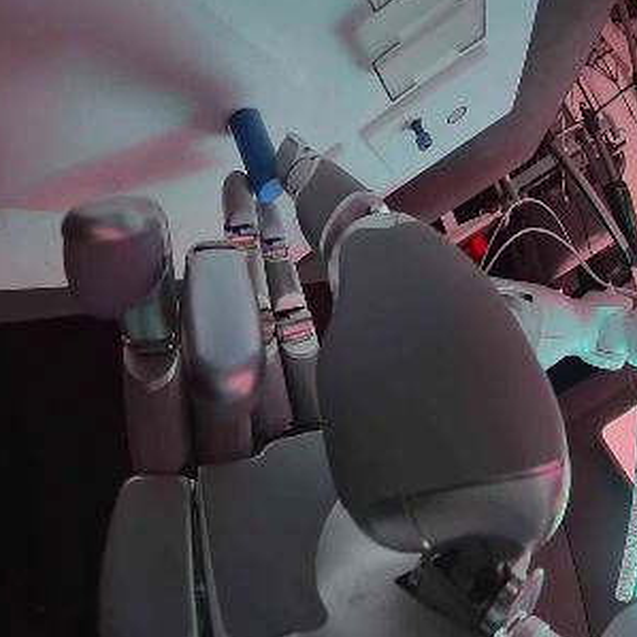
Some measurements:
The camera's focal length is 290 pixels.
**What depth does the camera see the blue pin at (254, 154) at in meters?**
0.121 metres

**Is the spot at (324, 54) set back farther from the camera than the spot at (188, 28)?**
Yes

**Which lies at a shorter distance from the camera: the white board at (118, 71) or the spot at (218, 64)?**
The white board at (118, 71)

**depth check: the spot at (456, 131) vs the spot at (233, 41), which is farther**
The spot at (456, 131)

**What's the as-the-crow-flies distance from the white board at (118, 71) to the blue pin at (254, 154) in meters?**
0.068 metres

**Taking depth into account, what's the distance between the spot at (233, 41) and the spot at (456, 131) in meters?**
0.257 metres

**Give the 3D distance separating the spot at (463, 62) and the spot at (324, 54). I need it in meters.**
0.116 metres

